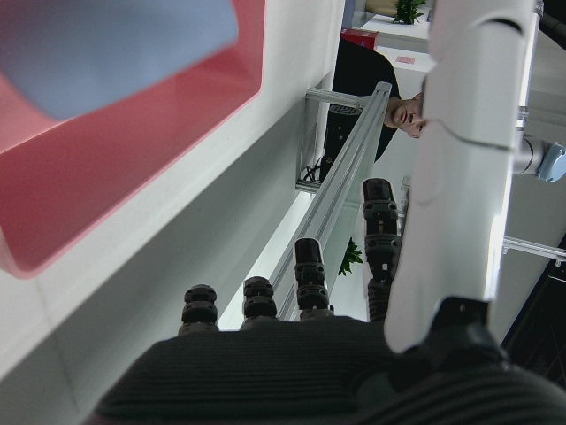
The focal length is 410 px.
point (414, 189) camera depth: 79 mm
depth to point (517, 110): 71 mm
point (170, 288) depth: 570 mm
viewer distance to point (333, 32): 1120 mm
point (48, 243) depth: 216 mm
point (309, 173)/point (485, 392) closer to camera: point (485, 392)
true distance point (485, 392) to point (333, 32): 1187 mm
